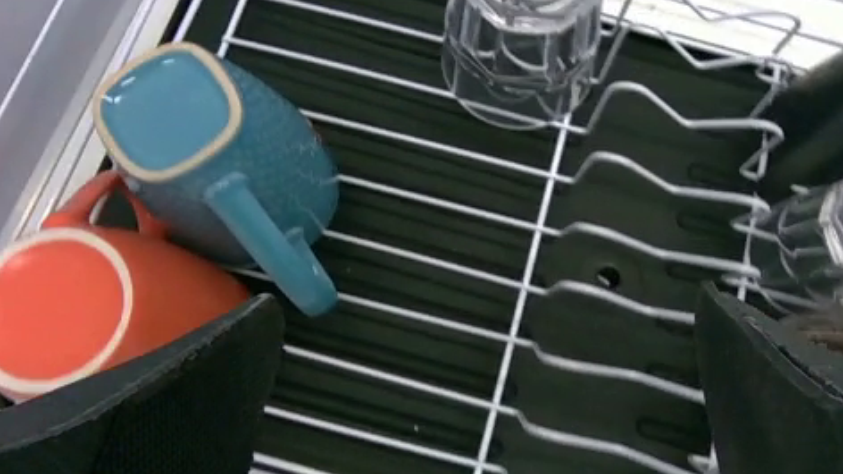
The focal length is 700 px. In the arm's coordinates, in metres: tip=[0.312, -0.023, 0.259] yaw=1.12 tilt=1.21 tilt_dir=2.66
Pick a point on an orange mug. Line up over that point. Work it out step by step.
Orange mug: at (41, 317)
Where the gripper would land: (470, 432)
Gap right in the picture ≈ -0.146 m
Gap up in the picture ≈ 0.027 m
Picture right, in the arm's axes = (cos(yaw), sin(yaw)) = (cos(1.12), sin(1.12)) = (0.436, 0.900)
Picture up, in the arm's axes = (-sin(yaw), cos(yaw)) = (-0.900, 0.436)
Move = gap right × picture right + gap up × picture up = -0.146 × (0.436, 0.900) + 0.027 × (-0.900, 0.436) = (-0.088, -0.120) m
New position = tip + move = (0.312, -0.023) + (-0.088, -0.120) = (0.224, -0.143) m
Length of the move = √((-0.088)² + (-0.120)²) = 0.149 m
Lined up to begin with (within 0.02 m)? 0.149 ≥ 0.02, so no
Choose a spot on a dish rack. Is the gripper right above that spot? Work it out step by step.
Dish rack: at (409, 247)
Where the gripper would land: (470, 432)
Gap right in the picture ≈ -0.033 m
Gap up in the picture ≈ 0.091 m
Picture right, in the arm's axes = (cos(yaw), sin(yaw)) = (cos(1.12), sin(1.12)) = (0.436, 0.900)
Picture up, in the arm's axes = (-sin(yaw), cos(yaw)) = (-0.900, 0.436)
Move = gap right × picture right + gap up × picture up = -0.033 × (0.436, 0.900) + 0.091 × (-0.900, 0.436) = (-0.096, 0.010) m
New position = tip + move = (0.312, -0.023) + (-0.096, 0.010) = (0.216, -0.013) m
Length of the move = √((-0.096)² + 0.010²) = 0.097 m
Lined up (within 0.02 m)? 0.097 ≥ 0.02, so no
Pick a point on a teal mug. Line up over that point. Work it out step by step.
Teal mug: at (213, 156)
Where the gripper would land: (470, 432)
Gap right in the picture ≈ -0.098 m
Gap up in the picture ≈ 0.087 m
Picture right, in the arm's axes = (cos(yaw), sin(yaw)) = (cos(1.12), sin(1.12)) = (0.436, 0.900)
Picture up, in the arm's axes = (-sin(yaw), cos(yaw)) = (-0.900, 0.436)
Move = gap right × picture right + gap up × picture up = -0.098 × (0.436, 0.900) + 0.087 × (-0.900, 0.436) = (-0.121, -0.050) m
New position = tip + move = (0.312, -0.023) + (-0.121, -0.050) = (0.191, -0.073) m
Length of the move = √((-0.121)² + (-0.050)²) = 0.131 m
Lined up to begin with (within 0.02 m)? 0.131 ≥ 0.02, so no
